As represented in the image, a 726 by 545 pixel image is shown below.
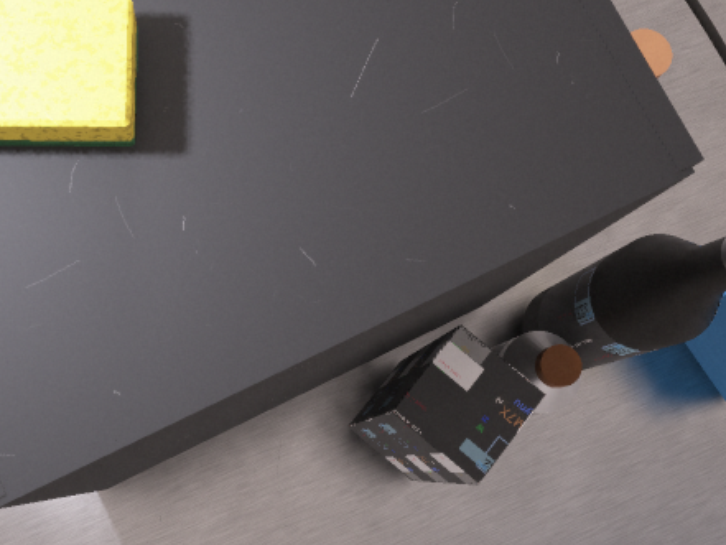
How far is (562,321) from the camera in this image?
71.8 centimetres

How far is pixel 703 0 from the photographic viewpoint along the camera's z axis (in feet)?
2.97

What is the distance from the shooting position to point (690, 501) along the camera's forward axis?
79.8cm

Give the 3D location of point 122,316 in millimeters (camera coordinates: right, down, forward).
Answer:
(-105, 19, 392)

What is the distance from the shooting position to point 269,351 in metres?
0.40

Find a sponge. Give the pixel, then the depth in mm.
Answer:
(23, 69), 380 mm

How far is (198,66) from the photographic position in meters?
0.42

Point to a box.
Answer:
(448,410)

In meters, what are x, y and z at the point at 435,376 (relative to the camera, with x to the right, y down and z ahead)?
(0.045, 0.065, 0.578)

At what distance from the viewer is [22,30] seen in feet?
1.26

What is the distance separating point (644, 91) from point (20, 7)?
0.959ft

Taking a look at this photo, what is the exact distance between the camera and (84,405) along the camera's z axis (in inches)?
15.02

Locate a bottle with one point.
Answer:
(652,292)

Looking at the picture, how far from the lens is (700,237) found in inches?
33.51
